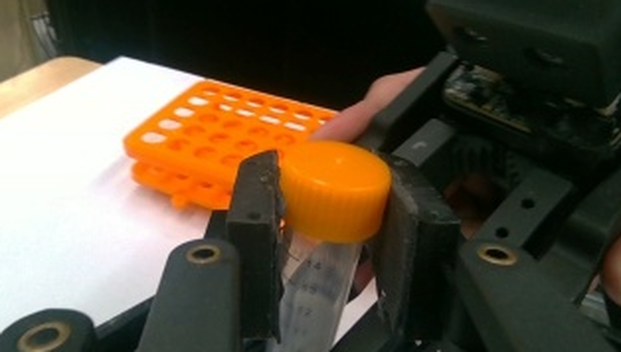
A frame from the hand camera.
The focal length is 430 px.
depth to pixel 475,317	0.067 meters
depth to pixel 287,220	0.096 meters
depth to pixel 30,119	0.402 meters
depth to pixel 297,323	0.102 meters
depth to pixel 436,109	0.151 meters
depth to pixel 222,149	0.316 meters
